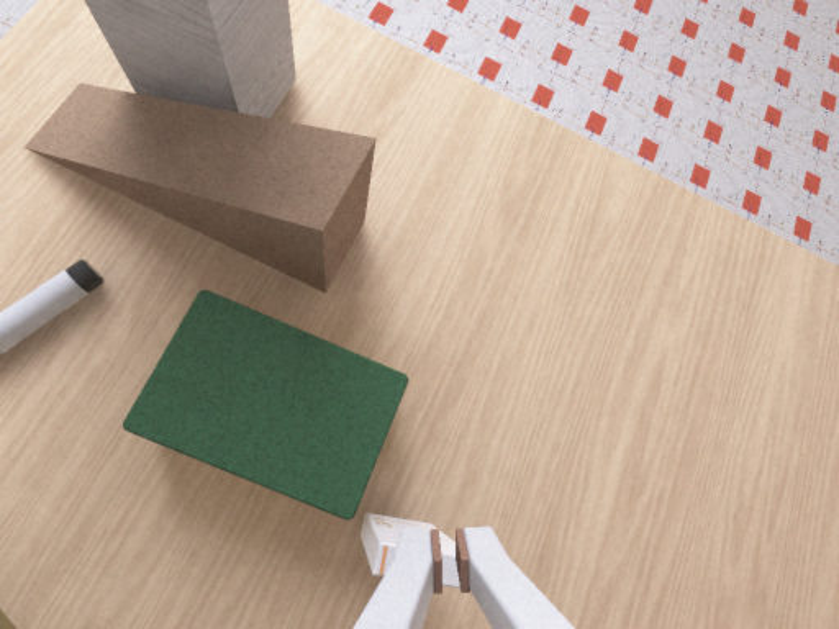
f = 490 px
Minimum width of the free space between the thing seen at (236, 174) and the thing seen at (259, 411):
31mm
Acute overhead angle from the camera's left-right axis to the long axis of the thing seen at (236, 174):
24 degrees
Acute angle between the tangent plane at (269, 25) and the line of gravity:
0 degrees
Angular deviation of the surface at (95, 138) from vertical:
65 degrees
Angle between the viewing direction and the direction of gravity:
18 degrees
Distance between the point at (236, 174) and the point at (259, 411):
105mm
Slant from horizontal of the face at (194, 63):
90 degrees
